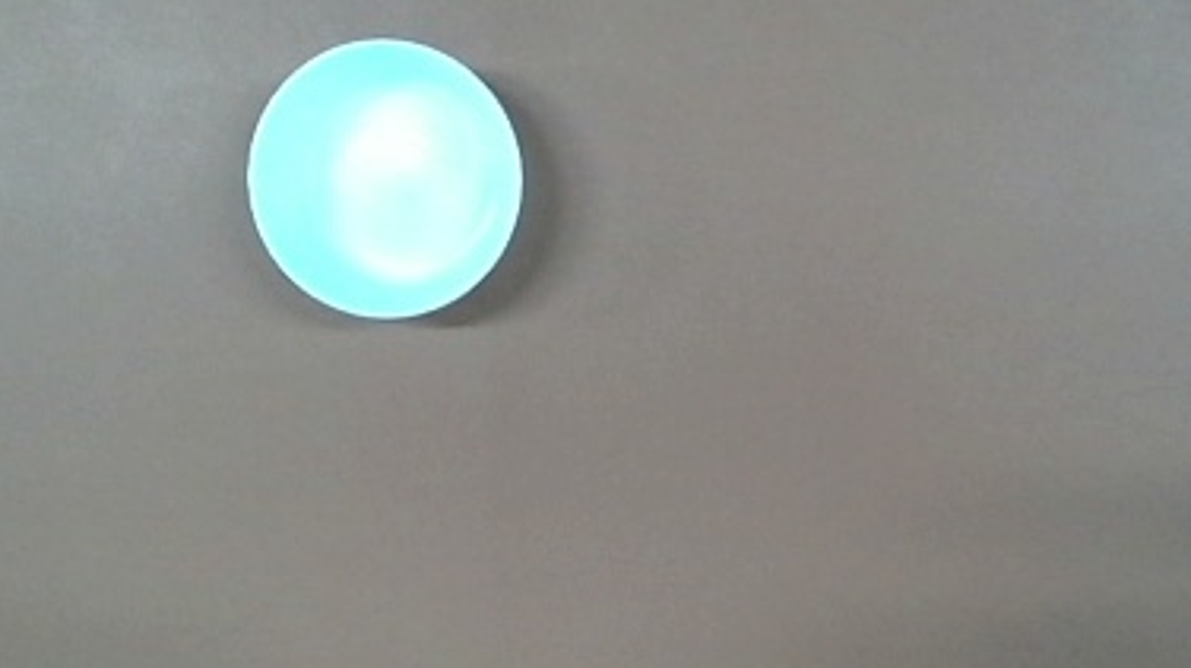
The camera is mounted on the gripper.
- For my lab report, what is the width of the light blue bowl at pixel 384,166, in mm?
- 121 millimeters
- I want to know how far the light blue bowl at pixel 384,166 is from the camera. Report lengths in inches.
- 22.1 inches
